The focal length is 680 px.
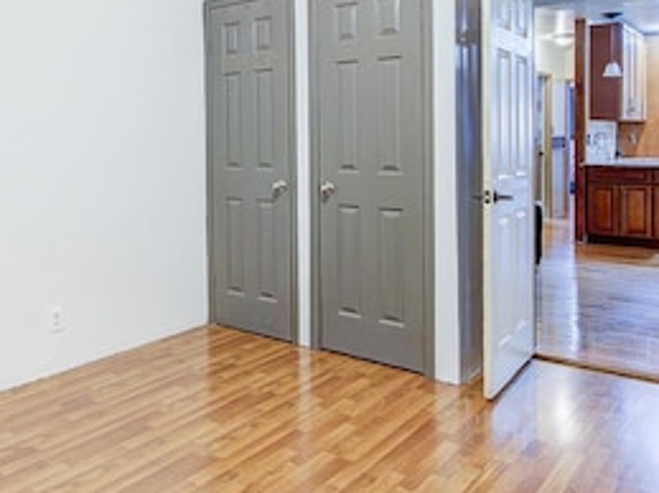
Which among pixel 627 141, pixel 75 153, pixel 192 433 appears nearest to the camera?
pixel 192 433

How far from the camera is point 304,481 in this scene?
8.43 ft

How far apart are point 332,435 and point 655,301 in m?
3.46

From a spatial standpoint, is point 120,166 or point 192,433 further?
point 120,166

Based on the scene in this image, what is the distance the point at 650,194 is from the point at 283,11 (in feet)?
17.7

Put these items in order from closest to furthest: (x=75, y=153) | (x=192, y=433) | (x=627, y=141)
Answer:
1. (x=192, y=433)
2. (x=75, y=153)
3. (x=627, y=141)

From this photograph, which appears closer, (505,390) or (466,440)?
(466,440)

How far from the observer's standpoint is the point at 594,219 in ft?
26.8

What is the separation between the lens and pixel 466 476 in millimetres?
2692

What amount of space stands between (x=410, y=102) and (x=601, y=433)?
1709mm

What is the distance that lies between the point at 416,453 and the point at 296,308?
1457mm

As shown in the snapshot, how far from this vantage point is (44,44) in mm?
3220

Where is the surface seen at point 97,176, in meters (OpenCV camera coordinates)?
(-1.31, -0.40, 3.63)

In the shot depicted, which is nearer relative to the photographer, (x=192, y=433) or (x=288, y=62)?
(x=192, y=433)

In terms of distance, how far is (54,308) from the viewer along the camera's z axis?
11.3 feet

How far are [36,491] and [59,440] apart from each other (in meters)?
0.40

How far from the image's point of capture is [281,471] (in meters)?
2.63

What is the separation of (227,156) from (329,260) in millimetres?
974

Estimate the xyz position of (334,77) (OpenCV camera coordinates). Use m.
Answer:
(0.01, -0.97, 3.80)

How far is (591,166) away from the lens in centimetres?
816

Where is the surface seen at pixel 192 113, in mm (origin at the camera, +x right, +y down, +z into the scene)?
(-910, -877, 4256)

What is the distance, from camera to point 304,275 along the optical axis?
409 centimetres

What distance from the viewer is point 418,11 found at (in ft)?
11.4
